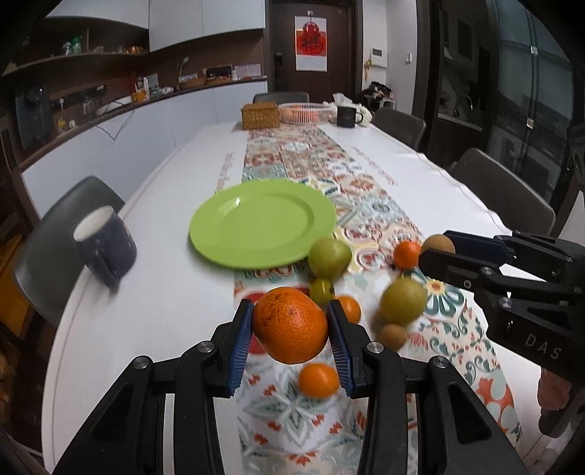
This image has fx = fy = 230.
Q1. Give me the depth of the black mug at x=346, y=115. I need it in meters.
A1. The camera is 0.812 m from the black mug at x=346, y=115.

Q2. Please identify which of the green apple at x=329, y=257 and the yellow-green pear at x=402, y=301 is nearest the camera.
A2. Should be the yellow-green pear.

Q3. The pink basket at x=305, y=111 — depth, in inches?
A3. The pink basket at x=305, y=111 sits about 32.8 in away.

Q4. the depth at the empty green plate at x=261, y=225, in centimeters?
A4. It's about 33.0 cm away.

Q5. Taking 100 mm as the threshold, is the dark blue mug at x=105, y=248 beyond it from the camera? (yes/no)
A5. Yes.

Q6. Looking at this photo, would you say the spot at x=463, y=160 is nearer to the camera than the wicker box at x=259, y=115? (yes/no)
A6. Yes.

